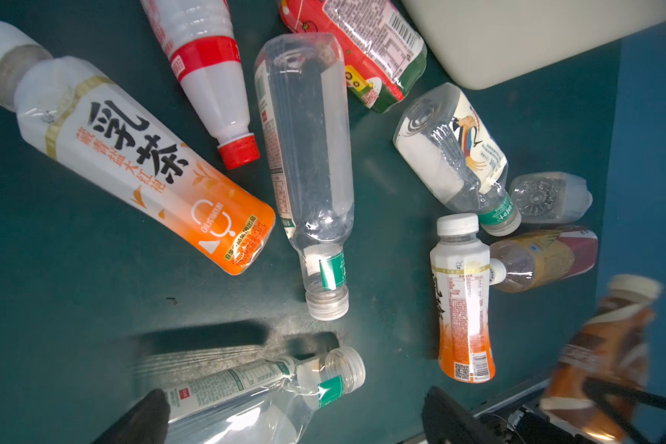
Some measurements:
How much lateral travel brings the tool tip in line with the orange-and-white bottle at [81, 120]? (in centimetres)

left 11.7 centimetres

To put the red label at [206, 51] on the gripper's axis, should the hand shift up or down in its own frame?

up

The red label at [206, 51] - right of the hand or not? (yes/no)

no

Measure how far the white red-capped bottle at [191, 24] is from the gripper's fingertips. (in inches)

7.9 inches

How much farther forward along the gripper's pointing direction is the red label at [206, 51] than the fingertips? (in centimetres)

14.2 centimetres

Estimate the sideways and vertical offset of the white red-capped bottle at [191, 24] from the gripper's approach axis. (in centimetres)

left 6.2 centimetres and up 13.1 centimetres

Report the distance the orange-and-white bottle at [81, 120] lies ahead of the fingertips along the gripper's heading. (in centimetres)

9.7 centimetres

